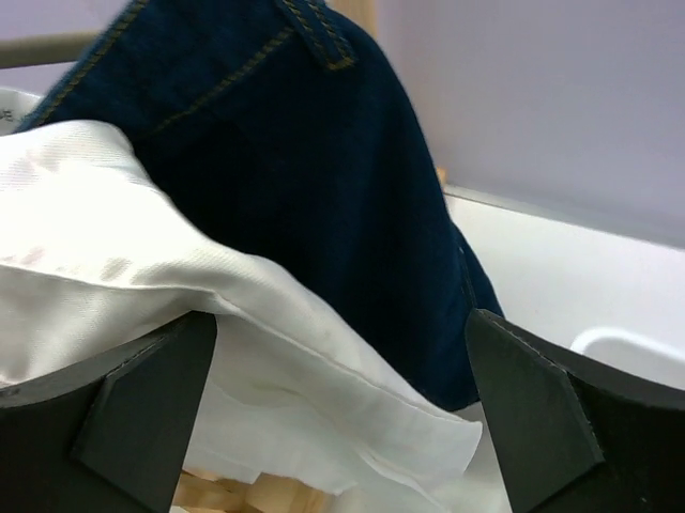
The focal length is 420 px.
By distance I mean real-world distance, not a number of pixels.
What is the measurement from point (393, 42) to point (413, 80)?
0.06m

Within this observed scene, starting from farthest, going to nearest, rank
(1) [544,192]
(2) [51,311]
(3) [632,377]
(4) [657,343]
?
(1) [544,192]
(4) [657,343]
(2) [51,311]
(3) [632,377]

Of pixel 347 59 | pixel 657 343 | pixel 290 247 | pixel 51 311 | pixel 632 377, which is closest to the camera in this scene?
pixel 632 377

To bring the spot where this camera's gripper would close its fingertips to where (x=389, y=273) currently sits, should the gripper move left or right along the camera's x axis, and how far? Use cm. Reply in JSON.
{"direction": "right", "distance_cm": 3.0}

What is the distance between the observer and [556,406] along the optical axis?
8.6 centimetres

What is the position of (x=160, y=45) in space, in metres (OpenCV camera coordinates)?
(-0.059, -0.069, 0.136)

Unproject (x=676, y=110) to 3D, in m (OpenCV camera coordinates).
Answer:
(0.390, -0.168, 0.483)

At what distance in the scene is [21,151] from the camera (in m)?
0.14

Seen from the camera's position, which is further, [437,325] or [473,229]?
[473,229]

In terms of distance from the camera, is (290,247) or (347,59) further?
(290,247)

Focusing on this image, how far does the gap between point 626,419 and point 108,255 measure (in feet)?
0.42

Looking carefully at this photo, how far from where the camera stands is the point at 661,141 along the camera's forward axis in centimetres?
51.8

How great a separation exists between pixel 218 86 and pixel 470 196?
61.8cm

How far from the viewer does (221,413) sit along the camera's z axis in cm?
18.1

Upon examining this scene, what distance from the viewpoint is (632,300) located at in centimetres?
56.8

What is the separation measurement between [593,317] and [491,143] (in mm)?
288

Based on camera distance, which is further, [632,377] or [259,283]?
[259,283]

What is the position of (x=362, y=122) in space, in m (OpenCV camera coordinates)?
(0.009, -0.053, 0.169)

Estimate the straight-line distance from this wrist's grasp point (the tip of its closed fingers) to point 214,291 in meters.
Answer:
0.04

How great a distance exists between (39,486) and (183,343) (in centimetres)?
5.6

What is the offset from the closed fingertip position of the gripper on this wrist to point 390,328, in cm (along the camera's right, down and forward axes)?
(3.5, 2.9, 12.3)

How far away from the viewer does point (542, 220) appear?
0.66 meters

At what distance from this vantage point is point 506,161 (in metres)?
0.65

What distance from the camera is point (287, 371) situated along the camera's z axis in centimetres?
15.3

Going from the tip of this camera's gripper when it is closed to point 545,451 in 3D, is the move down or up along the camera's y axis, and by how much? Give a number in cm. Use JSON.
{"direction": "down", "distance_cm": 2.4}

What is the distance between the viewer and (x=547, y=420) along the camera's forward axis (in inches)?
3.53
